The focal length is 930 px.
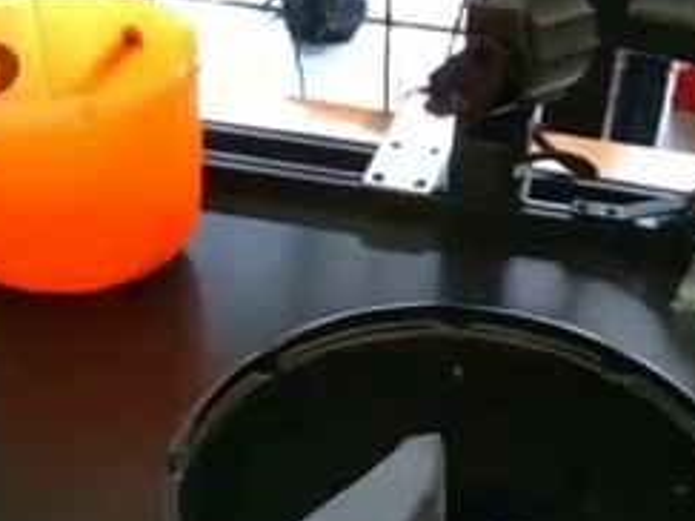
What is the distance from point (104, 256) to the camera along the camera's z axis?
546 mm

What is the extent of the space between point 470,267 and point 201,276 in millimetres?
170

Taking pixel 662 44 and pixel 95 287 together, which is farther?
pixel 662 44

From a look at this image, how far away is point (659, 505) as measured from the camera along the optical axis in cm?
31.7

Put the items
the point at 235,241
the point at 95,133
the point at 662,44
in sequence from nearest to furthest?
the point at 95,133
the point at 235,241
the point at 662,44

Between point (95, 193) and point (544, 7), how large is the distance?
285 mm

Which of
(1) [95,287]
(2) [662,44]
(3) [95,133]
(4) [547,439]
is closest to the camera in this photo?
(4) [547,439]

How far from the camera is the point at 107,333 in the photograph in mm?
540

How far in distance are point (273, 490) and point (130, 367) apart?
7.81 inches

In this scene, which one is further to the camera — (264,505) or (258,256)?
(258,256)

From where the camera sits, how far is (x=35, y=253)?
0.533 meters

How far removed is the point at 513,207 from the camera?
2.098 feet

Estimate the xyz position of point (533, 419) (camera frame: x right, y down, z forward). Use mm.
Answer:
(72, 61, 348)

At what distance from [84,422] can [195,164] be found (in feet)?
0.570

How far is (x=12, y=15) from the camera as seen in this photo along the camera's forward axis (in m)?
0.614

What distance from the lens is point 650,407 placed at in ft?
1.017

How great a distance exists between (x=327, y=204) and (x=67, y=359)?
220 millimetres

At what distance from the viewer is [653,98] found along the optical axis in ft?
4.713

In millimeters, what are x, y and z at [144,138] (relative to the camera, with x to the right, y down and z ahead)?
(-106, -64, 520)

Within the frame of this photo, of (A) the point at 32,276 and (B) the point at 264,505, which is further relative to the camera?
(A) the point at 32,276

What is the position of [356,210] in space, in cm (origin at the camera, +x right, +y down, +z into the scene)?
(0.8, -3.4, 65.9)

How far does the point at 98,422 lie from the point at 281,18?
3.008 meters

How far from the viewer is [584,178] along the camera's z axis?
671 mm
